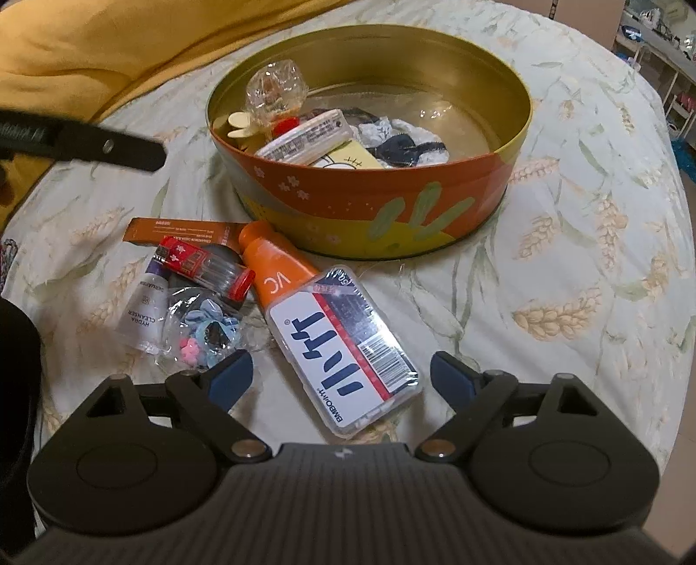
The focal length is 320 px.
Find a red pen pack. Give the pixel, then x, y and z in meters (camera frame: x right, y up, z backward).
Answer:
(205,265), at (-0.091, 0.007, -0.200)

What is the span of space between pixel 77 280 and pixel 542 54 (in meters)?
0.746

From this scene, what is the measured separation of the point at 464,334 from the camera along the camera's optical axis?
18.8cm

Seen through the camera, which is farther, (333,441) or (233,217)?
(233,217)

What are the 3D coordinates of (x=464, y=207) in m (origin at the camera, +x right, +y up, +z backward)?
(0.077, 0.044, -0.192)

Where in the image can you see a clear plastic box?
[344,348]

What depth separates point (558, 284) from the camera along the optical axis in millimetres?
196

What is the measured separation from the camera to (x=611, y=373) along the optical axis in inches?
6.29

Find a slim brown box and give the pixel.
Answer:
(174, 228)

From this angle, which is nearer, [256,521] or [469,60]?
[256,521]

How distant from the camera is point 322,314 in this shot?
0.172 meters

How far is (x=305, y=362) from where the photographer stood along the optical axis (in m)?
0.161

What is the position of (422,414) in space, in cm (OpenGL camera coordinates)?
(4.4, -7.7, -16.7)

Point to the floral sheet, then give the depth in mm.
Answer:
(587,283), 193 mm

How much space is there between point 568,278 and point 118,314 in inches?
13.67

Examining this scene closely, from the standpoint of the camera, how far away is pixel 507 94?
0.228 metres

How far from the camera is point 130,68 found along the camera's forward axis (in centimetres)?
35.5

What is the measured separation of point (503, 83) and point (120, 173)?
412 mm

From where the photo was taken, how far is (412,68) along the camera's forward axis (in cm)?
30.9

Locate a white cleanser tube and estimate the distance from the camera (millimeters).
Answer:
(146, 313), 199 millimeters

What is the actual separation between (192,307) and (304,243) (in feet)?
0.291

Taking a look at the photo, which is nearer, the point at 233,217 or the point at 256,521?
the point at 256,521

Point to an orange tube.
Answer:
(279, 270)
